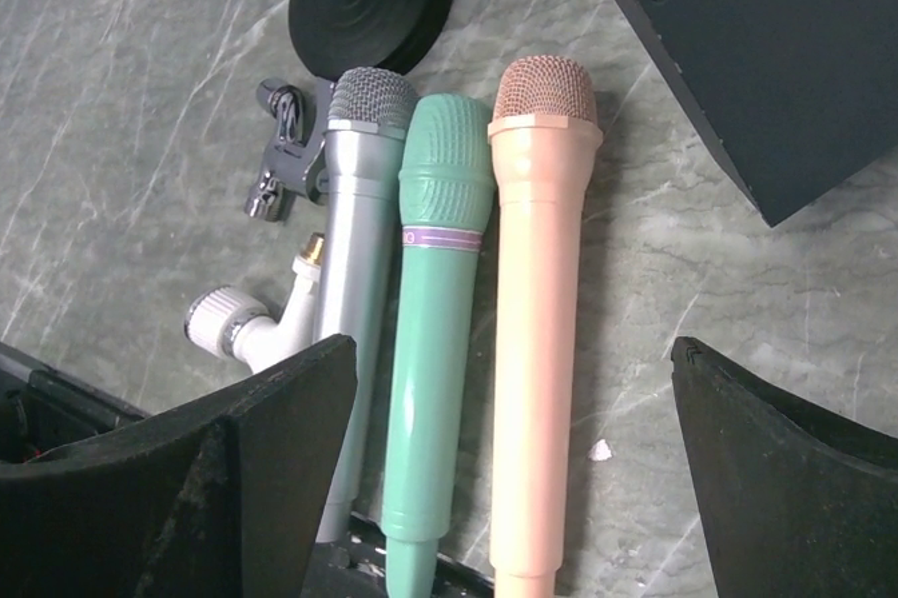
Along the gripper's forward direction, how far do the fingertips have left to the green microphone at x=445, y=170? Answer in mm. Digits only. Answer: 117
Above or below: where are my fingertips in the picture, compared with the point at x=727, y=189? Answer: below
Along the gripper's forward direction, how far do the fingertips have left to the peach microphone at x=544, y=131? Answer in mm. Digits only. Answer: 111
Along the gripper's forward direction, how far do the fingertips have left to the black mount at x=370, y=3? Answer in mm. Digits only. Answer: 233
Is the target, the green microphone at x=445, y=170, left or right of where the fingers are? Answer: left
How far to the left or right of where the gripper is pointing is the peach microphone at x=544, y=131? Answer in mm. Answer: right 10
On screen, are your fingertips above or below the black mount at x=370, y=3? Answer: below
